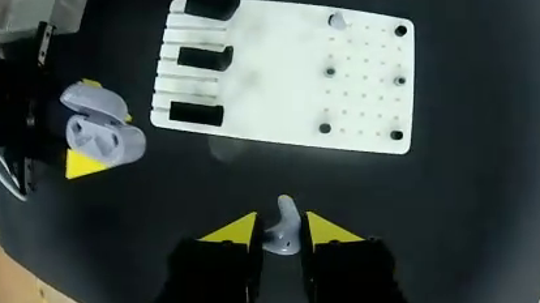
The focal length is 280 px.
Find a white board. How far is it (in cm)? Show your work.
Pixel: (311, 82)
Edge pixels: (279, 143), (293, 4)
Span in pixels = √((293 − 279)² + (143 − 4)²) = 140 px
Real span ≈ 15.7 cm
Distance from the camera = focal length × real span ÷ span in pixels = 280 × 15.7 ÷ 140 = 31.4 cm
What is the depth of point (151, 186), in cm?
29.8
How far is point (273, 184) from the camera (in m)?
0.30
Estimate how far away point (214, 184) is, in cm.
29.7
